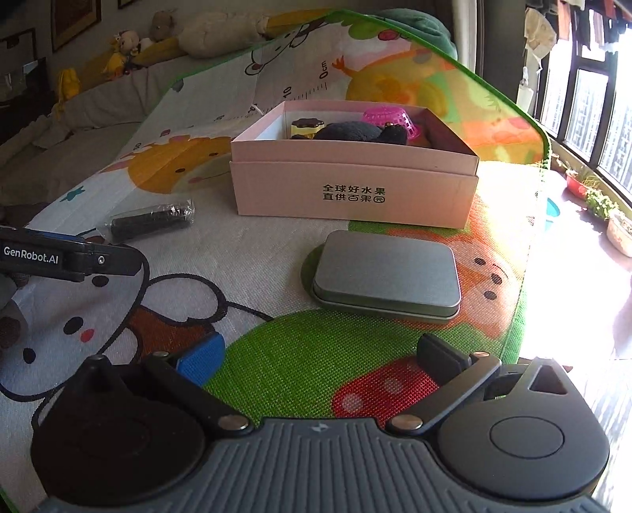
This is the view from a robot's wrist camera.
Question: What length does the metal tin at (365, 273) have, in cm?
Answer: 8.7

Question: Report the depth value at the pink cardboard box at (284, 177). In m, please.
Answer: 0.230

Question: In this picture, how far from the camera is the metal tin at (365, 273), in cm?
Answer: 17.4

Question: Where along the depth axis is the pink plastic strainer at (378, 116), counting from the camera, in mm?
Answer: 291

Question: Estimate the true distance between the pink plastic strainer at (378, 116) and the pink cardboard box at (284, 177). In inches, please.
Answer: 5.8

